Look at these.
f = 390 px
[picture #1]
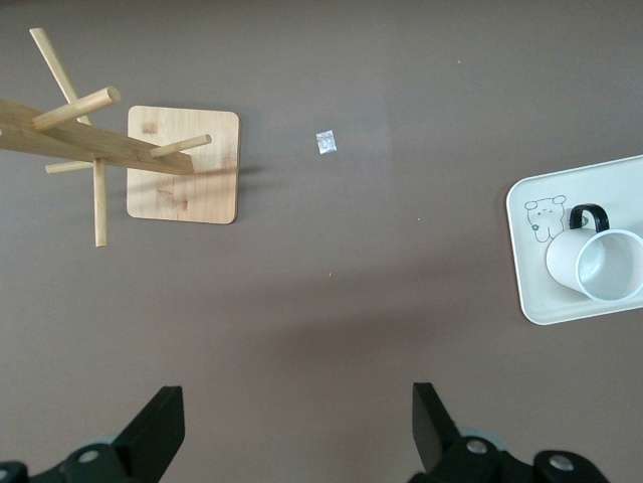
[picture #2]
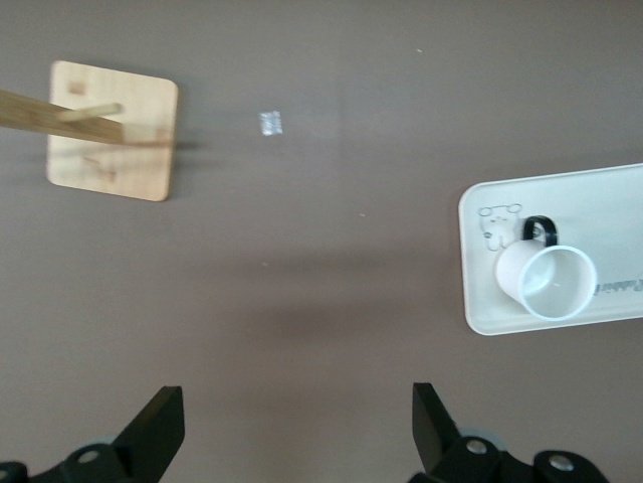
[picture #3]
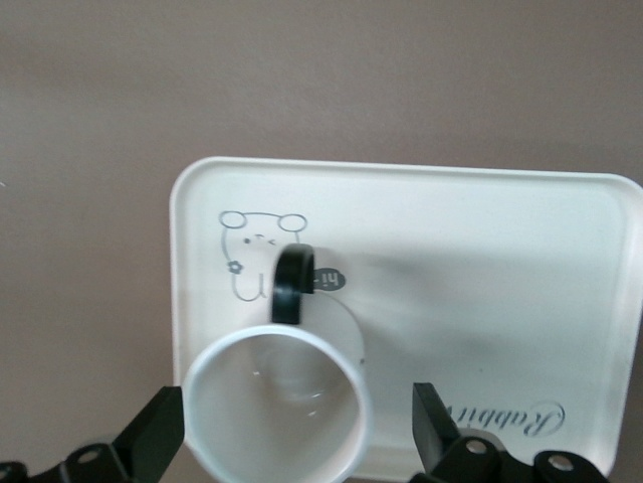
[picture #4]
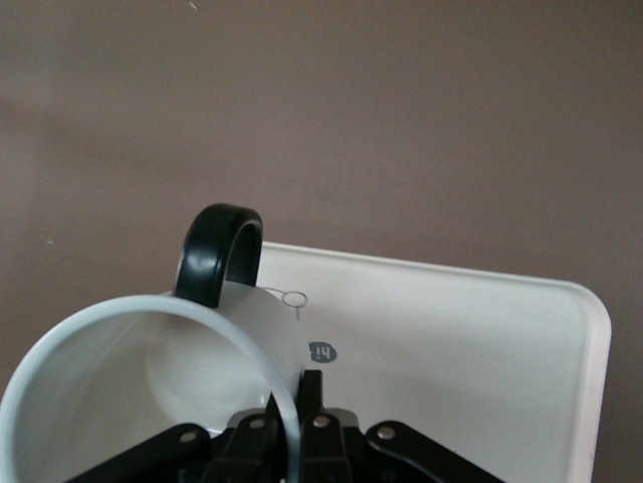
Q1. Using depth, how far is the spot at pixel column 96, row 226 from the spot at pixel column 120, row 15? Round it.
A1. 17 cm

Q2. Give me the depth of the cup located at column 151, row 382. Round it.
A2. 17 cm

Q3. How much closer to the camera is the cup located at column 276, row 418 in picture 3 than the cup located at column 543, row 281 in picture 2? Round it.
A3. 30 cm

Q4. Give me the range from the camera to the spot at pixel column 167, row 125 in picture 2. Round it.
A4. 51 cm

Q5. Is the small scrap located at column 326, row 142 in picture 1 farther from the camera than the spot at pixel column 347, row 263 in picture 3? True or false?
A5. true

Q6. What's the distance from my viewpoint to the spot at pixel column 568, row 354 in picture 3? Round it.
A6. 26 cm

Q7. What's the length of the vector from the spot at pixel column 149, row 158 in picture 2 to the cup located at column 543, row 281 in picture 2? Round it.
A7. 58 cm

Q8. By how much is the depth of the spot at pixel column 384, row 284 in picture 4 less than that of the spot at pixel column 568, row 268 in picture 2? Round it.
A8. 22 cm

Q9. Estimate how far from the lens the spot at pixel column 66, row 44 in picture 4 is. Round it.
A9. 32 cm

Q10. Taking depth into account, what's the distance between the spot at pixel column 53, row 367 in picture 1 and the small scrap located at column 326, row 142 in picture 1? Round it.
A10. 55 cm

